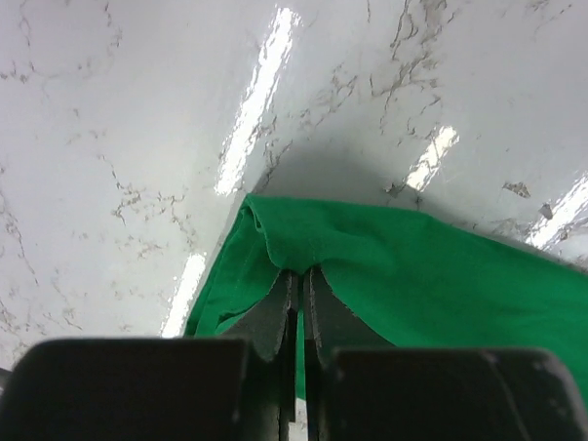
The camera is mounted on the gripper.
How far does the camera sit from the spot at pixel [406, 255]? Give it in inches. 7.9 in
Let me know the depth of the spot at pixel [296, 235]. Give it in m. 0.173 m
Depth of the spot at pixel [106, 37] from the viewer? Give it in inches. 7.0 in
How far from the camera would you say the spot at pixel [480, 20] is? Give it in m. 0.153 m
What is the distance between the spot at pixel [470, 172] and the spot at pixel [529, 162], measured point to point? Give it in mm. 27 mm
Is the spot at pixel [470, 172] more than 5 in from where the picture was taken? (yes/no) yes
